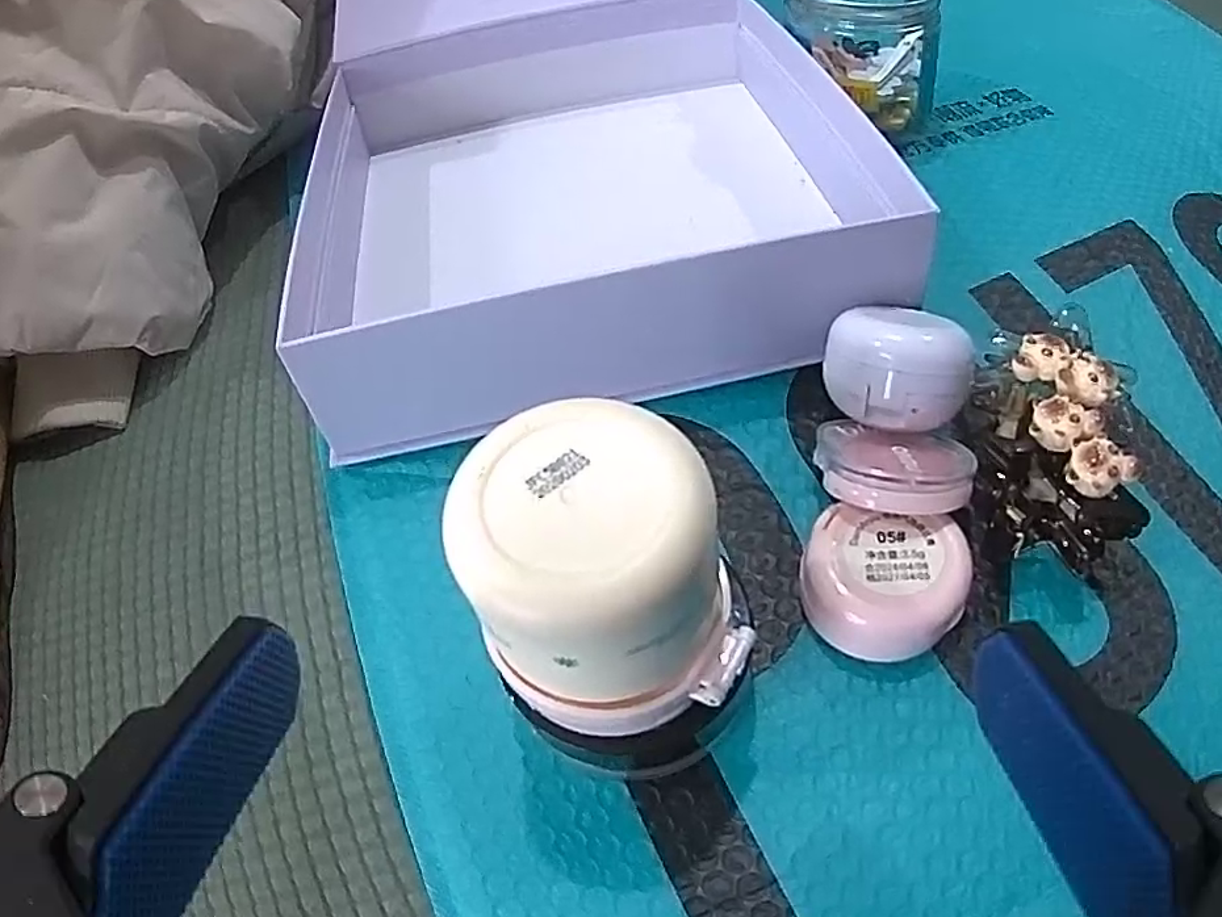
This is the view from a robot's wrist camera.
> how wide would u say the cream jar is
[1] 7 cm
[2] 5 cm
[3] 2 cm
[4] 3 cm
2
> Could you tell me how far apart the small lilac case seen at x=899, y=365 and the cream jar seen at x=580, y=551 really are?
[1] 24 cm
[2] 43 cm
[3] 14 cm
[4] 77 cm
3
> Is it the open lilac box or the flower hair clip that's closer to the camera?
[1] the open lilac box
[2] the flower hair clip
2
